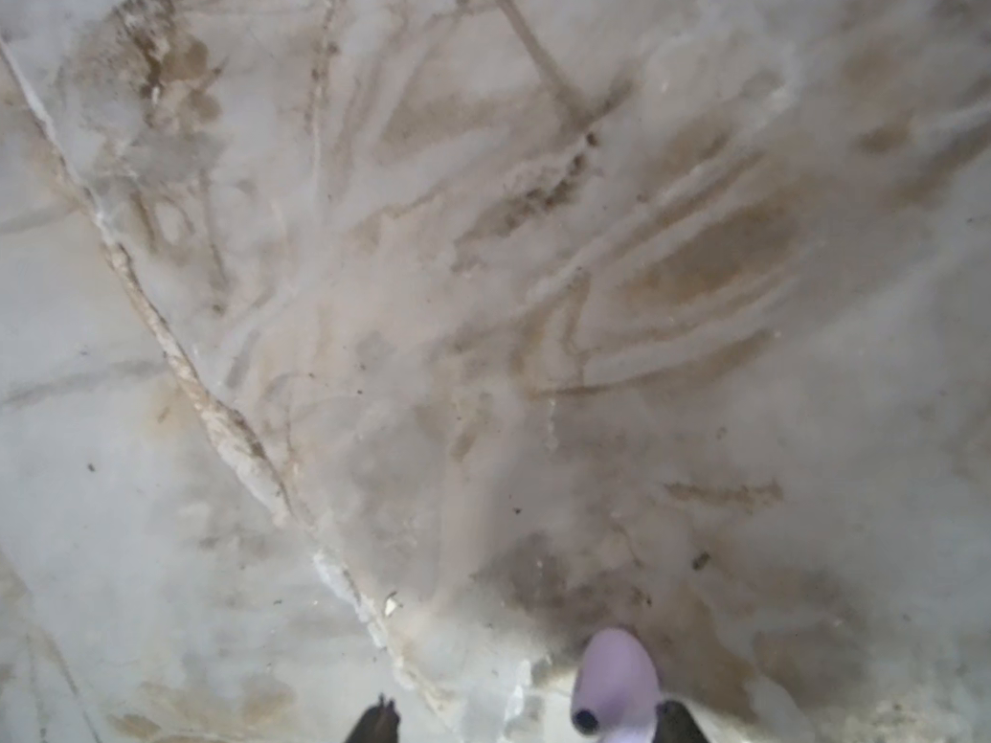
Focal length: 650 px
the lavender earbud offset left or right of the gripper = 17 millimeters right
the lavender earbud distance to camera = 108 millimeters
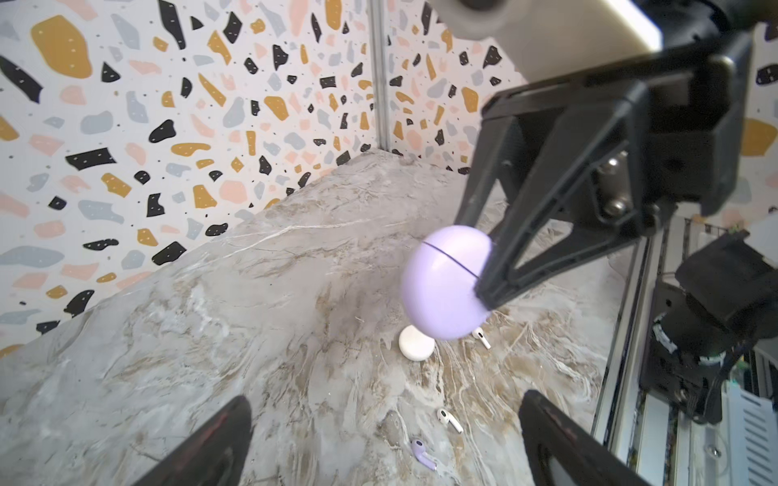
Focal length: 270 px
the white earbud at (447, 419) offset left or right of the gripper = 77 millimeters right
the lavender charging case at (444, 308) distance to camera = 113 millimeters
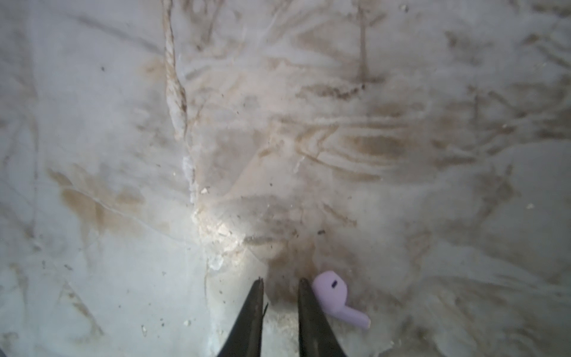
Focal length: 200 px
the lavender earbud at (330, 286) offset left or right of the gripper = 25 millimeters right
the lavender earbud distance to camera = 97 millimeters
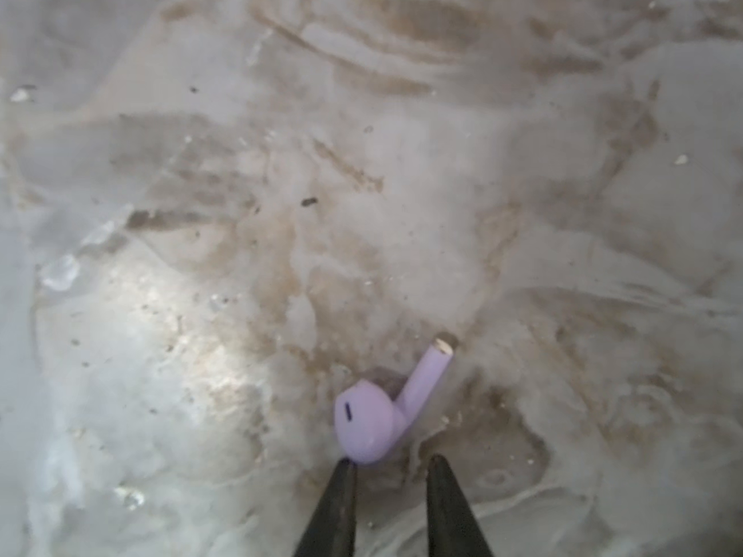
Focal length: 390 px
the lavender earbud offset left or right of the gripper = 4 millimeters left
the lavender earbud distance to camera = 91 millimeters
